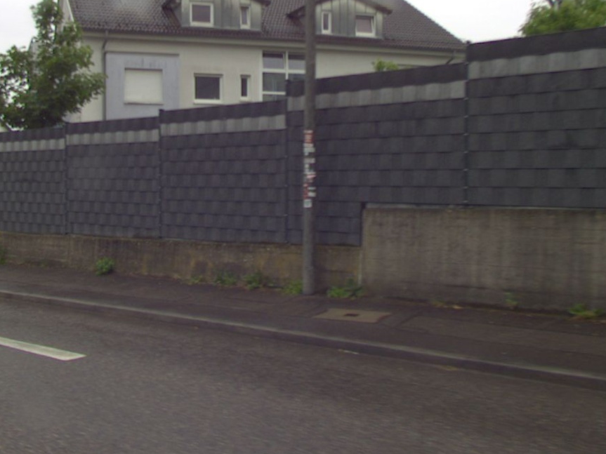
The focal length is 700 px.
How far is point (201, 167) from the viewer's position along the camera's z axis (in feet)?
34.8

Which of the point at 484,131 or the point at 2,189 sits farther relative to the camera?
the point at 2,189

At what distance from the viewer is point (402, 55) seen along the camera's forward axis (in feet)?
96.0

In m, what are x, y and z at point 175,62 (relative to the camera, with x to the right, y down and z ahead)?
(-4.66, -5.86, 25.11)

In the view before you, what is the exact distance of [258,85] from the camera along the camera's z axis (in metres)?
27.1

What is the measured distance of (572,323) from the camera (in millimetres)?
7654

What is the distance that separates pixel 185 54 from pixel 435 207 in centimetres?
1915

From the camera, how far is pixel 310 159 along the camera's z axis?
9203mm

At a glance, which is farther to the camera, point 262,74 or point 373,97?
point 262,74

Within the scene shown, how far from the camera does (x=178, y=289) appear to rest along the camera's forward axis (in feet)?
34.2

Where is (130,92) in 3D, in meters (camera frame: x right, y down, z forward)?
(-6.24, -4.74, 24.62)

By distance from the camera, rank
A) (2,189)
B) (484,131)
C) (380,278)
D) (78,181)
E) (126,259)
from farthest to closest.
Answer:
(2,189)
(78,181)
(126,259)
(380,278)
(484,131)

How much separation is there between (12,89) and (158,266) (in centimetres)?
801

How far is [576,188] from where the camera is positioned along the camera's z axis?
777 centimetres

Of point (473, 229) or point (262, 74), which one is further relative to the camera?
point (262, 74)

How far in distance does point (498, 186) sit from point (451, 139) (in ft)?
2.47

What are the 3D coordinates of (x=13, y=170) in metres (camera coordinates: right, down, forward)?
(-5.87, -1.09, 13.53)

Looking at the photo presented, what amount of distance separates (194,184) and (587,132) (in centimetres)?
548

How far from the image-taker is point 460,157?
8415 millimetres

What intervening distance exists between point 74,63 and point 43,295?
686cm

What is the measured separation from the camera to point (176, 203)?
1095 centimetres

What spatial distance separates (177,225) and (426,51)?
21029mm

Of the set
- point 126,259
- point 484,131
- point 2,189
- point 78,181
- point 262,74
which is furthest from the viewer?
point 262,74
